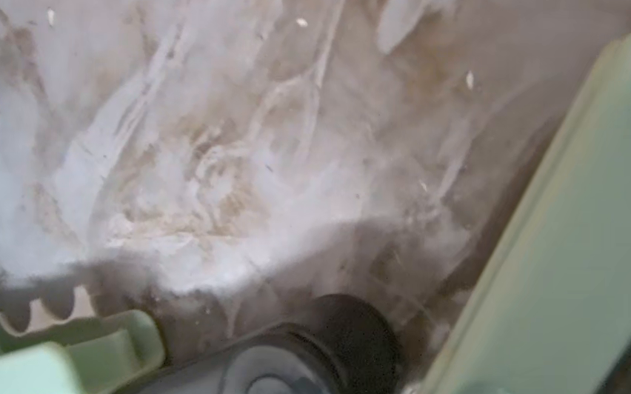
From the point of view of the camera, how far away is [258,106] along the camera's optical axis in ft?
0.417

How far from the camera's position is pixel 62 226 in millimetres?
169

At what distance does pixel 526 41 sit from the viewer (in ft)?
0.303

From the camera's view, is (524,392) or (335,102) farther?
(335,102)

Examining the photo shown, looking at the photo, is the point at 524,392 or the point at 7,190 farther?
the point at 7,190

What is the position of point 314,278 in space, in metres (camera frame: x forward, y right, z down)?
(0.126, 0.001, 0.019)

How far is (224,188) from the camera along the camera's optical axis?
13.6cm

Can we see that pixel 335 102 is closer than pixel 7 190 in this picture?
Yes

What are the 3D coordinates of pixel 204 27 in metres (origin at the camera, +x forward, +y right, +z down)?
(0.132, -0.024, -0.037)

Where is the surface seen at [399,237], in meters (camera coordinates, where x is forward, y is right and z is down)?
(0.112, 0.020, 0.009)

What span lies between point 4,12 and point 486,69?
137mm

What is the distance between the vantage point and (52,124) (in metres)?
0.165

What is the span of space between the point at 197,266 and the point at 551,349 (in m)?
0.101

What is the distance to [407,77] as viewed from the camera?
0.348ft

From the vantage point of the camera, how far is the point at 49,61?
161 millimetres

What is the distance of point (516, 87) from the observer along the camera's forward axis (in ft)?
0.309

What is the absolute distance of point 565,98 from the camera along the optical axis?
8.9 centimetres

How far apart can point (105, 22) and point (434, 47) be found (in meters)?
0.089

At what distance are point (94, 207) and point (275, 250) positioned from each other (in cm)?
6.0

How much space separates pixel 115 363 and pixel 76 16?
0.279 ft

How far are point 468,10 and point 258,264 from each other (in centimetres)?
7.7

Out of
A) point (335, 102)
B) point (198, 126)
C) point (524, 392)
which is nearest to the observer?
point (524, 392)

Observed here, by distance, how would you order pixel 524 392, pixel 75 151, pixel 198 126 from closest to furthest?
pixel 524 392 < pixel 198 126 < pixel 75 151
